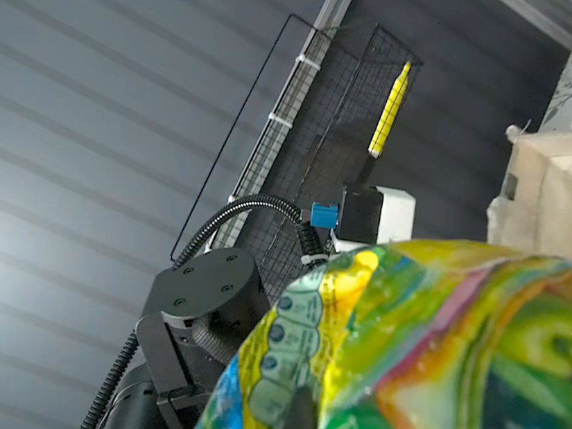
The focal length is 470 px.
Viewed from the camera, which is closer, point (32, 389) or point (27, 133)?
point (27, 133)

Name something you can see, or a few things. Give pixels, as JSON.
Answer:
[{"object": "green snack packet", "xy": [546, 376]}]

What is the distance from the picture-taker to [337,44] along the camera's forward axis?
664mm

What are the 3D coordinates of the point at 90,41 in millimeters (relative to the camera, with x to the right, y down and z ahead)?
(-258, -218, 618)

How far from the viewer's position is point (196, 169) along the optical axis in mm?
669

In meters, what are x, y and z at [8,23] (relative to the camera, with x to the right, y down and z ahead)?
(-0.351, -0.231, 0.598)

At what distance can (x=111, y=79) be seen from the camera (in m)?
0.630

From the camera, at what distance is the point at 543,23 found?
72.3cm

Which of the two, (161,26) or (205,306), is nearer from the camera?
(205,306)

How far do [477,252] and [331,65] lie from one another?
2.023ft

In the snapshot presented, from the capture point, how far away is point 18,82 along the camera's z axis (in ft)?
2.010

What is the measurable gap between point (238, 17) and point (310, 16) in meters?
0.105

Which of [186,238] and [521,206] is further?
[186,238]

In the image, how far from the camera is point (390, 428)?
2.90 inches

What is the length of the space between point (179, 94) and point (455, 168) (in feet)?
1.466

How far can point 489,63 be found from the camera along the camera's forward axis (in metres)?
0.726

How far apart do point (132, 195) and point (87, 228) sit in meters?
0.071

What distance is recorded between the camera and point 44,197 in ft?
2.107
